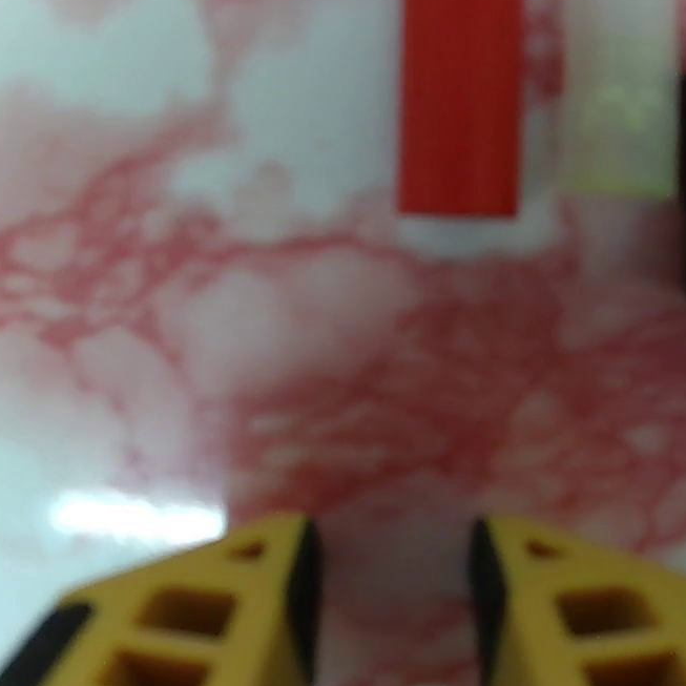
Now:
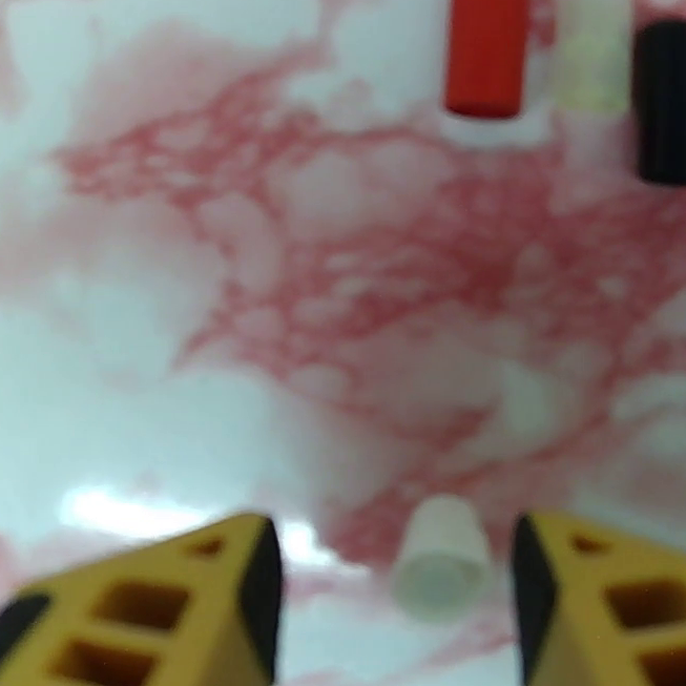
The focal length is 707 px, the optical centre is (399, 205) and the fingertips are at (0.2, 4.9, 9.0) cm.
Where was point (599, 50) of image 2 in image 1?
[631, 109]
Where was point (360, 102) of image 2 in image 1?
[278, 196]
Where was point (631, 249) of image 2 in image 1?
[671, 386]
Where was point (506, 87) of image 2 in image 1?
[495, 177]
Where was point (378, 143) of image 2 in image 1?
[308, 256]
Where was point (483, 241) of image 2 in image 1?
[465, 391]
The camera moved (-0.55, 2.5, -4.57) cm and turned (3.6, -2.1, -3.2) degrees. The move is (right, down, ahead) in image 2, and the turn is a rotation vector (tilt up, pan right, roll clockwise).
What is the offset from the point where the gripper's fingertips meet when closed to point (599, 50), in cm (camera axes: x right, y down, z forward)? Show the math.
In image 1: (631, 109)
Lens distortion: small
With the camera's turn undone = (631, 109) rotated by (-3.6, 2.1, 3.2) degrees = (662, 167)
Shift in y = 167 - 50 = 117 px
Pixels from centre = 167 - 205 = -38 px
Depth = (focal length * move down - pixels from centre * move ahead) / shift = (707 * 2.5 - (-38) * (-4.57)) / 117 = (1767.5 - 173.66) / 117 = 1593.84 / 117 = 13.6 cm
Right of the camera ≈ 4.1 cm
Down from the camera ≈ -3.1 cm
Offset = (right, down, depth) - fingertips = (4.1, -3.1, 13.6) - (0.2, 4.9, 9.0) = (3.9, -8.0, 4.6) cm
Is that point where the fingertips would close? no
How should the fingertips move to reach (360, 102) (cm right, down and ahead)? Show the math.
In image 1: (278, 196)
Lens distortion: small
With the camera's turn undone = (278, 196) rotated by (-3.6, 2.1, 3.2) degrees = (304, 234)
Shift in y = 234 - 102 = 132 px
Pixels from centre = 234 - 205 = 29 px
Depth = (focal length * move down - pixels from centre * move ahead) / shift = (707 * 2.5 - 29 * (-4.57)) / 132 = (1767.5 - (-132.53)) / 132 = 1900.03 / 132 = 14.4 cm
Right of the camera = (x - centre x) * depth / focal length = (360 - 399) * 14.4 / 707 = -0.8 cm
Down from the camera = (y - centre y) * depth / focal length = (102 - 205) * 14.4 / 707 = -2.1 cm
Offset = (right, down, depth) - fingertips = (-0.8, -2.1, 14.4) - (0.2, 4.9, 9.0) = (-1.0, -7.0, 5.4) cm
Is that point where the fingertips would close? no
